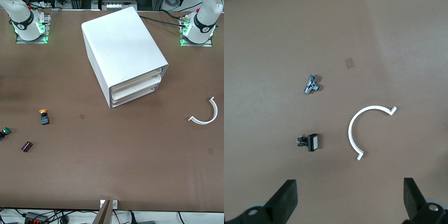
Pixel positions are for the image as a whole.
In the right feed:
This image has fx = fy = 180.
I need to know whether the white curved strip at (350,131) is less than 700 mm from the hand's fingertips.
Options: Yes | No
Yes
